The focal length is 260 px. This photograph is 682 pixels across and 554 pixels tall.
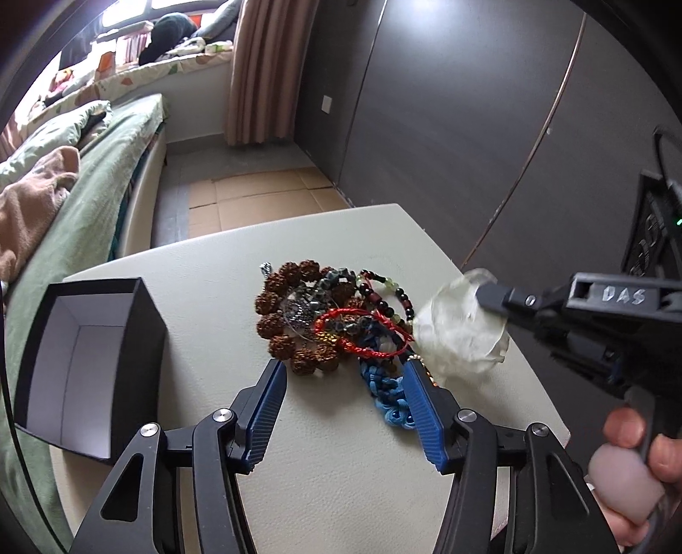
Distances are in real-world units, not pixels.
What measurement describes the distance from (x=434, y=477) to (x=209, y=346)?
0.620ft

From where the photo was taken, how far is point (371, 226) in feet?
0.971

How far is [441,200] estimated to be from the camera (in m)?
0.675

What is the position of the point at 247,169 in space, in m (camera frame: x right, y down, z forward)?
(-0.495, -0.654, 1.178)

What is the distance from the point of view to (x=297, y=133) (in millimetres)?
1413

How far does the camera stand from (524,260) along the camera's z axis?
49.5 cm

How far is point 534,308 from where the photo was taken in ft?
0.373

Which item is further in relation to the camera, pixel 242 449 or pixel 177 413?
pixel 177 413

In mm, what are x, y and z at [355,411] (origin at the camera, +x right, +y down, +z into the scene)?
(8, 79, 169)

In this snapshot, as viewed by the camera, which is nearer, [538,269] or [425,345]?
[425,345]

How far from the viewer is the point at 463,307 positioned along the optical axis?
157mm

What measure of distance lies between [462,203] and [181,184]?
1.221 meters

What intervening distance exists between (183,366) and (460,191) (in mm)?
697

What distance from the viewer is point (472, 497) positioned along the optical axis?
42 millimetres

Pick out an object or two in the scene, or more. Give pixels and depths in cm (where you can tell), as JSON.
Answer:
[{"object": "pale cream tabletop", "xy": [341, 465], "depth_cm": 14.4}, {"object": "blue braided cord", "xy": [390, 394]}, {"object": "crumpled translucent white organza pouch", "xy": [460, 337], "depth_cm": 15.1}]

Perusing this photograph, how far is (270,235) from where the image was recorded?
25.9 centimetres

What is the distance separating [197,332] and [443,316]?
0.179 m

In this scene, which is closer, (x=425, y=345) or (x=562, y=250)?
(x=425, y=345)
